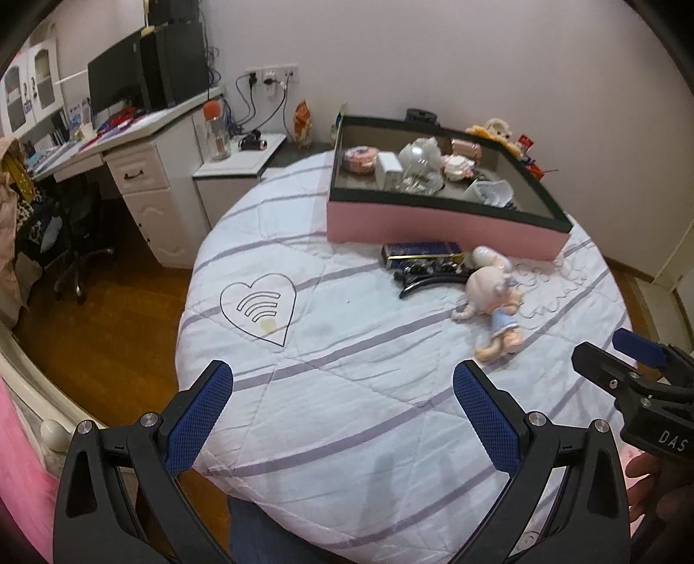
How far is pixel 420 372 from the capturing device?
0.583 ft

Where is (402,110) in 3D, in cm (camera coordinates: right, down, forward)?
(26.9, -76.2, 96.2)

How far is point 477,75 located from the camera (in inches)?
29.67

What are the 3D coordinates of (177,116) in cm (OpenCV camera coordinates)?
(-59.4, -61.5, 68.9)

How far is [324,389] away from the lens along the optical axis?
16.8 cm

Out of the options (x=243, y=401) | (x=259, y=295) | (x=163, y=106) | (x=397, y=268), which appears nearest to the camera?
(x=243, y=401)

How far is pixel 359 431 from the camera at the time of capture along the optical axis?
5.96 inches

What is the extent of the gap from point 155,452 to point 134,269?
1555 millimetres

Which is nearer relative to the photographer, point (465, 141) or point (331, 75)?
point (465, 141)

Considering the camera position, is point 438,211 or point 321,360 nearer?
point 321,360

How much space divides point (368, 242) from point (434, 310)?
0.092 metres

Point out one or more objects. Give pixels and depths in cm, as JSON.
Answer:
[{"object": "stitched heart", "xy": [260, 304], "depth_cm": 20.7}, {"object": "doll", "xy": [495, 313], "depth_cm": 18.7}]

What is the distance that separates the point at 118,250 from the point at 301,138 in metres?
1.309

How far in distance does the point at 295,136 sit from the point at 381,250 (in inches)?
40.34

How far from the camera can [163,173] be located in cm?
72.8

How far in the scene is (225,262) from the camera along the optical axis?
0.233m

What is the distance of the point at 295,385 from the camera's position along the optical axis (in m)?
0.169

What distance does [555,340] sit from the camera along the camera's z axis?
0.624 ft
